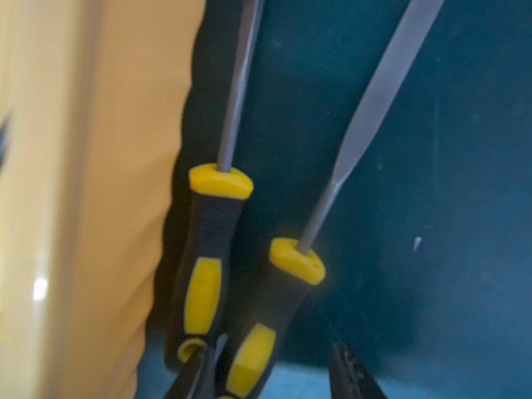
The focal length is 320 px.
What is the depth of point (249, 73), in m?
0.094
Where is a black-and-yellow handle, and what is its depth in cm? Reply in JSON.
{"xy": [223, 192], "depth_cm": 8.9}
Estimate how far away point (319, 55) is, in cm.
9.3
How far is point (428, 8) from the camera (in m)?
0.087
